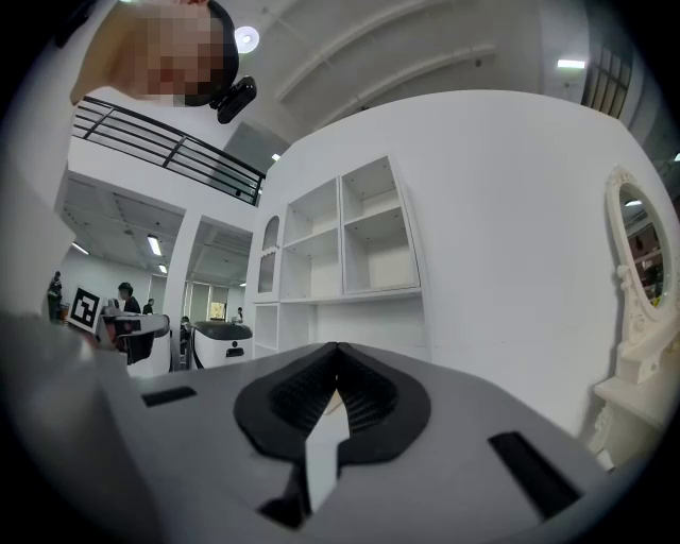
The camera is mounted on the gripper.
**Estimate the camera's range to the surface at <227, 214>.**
1.98 m.

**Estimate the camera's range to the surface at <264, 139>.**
2.97 m.

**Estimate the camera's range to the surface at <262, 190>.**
2.42 m.

